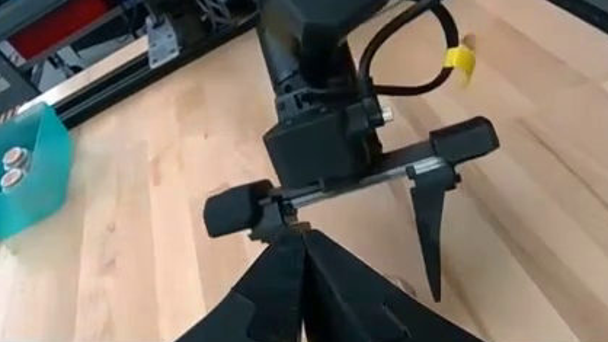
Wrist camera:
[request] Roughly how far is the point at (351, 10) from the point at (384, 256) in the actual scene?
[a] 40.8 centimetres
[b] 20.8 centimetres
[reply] [b] 20.8 centimetres
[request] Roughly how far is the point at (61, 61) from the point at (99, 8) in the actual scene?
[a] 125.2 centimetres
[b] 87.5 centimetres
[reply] [b] 87.5 centimetres
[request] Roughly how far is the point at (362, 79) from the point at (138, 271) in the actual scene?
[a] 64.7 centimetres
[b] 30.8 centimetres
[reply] [b] 30.8 centimetres
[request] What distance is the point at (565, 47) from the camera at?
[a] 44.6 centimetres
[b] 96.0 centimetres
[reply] [a] 44.6 centimetres
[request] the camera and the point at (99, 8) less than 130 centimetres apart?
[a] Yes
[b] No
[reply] [b] No
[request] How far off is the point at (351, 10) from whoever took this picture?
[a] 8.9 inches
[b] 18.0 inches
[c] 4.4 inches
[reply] [a] 8.9 inches
